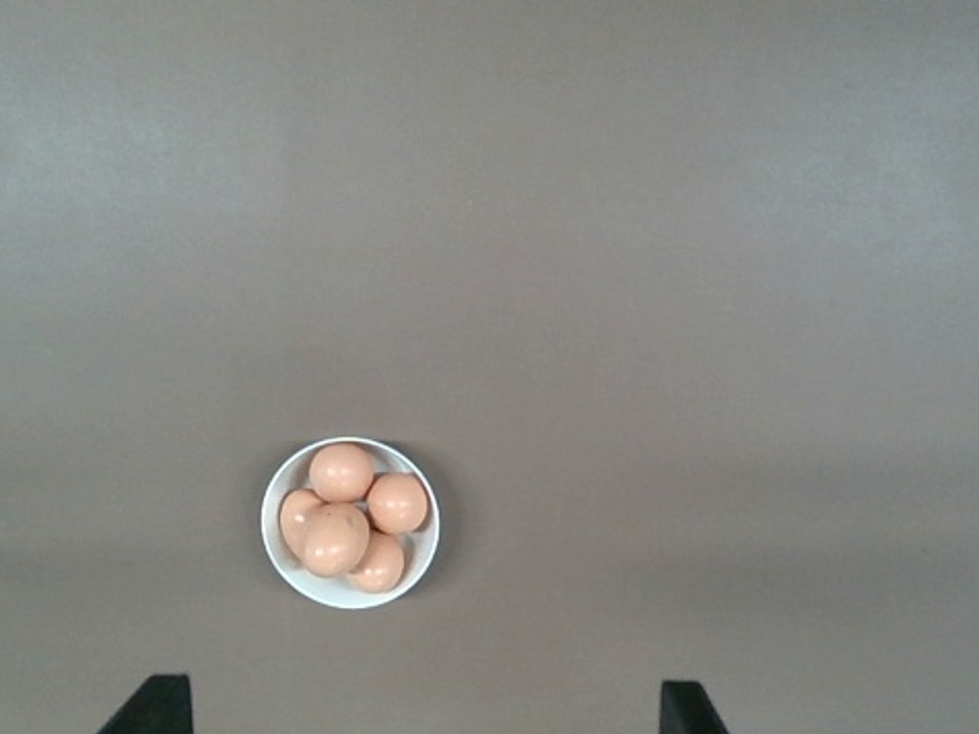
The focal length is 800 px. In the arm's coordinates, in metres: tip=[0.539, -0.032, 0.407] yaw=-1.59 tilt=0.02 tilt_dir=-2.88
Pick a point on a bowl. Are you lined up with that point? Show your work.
Bowl: at (279, 528)
Spot straight below the gripper: (460, 411)
Gap right in the picture ≈ -0.126 m
Gap up in the picture ≈ -0.075 m
Picture right, in the arm's axes = (cos(yaw), sin(yaw)) = (cos(-1.59), sin(-1.59)) = (-0.019, -1.000)
Picture up, in the arm's axes = (-sin(yaw), cos(yaw)) = (1.000, -0.019)
Move = gap right * picture right + gap up * picture up = -0.126 * (-0.019, -1.000) + (-0.075) * (1.000, -0.019) = (-0.073, 0.127) m
Goal = tip + move = (0.539, -0.032) + (-0.073, 0.127) = (0.466, 0.095) m
Length of the move = sqrt((-0.073)^2 + 0.127^2) = 0.146 m
Lined up (within 0.02 m)? 0.146 >= 0.02, so no
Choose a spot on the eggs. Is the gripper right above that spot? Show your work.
Eggs: at (339, 471)
Spot straight below the gripper: (460, 411)
Gap right in the picture ≈ -0.079 m
Gap up in the picture ≈ -0.032 m
Picture right, in the arm's axes = (cos(yaw), sin(yaw)) = (cos(-1.59), sin(-1.59)) = (-0.019, -1.000)
Picture up, in the arm's axes = (-sin(yaw), cos(yaw)) = (1.000, -0.019)
Move = gap right * picture right + gap up * picture up = -0.079 * (-0.019, -1.000) + (-0.032) * (1.000, -0.019) = (-0.030, 0.080) m
Goal = tip + move = (0.539, -0.032) + (-0.030, 0.080) = (0.509, 0.048) m
Length of the move = sqrt((-0.030)^2 + 0.080^2) = 0.085 m
Lined up (within 0.02 m)? 0.085 >= 0.02, so no
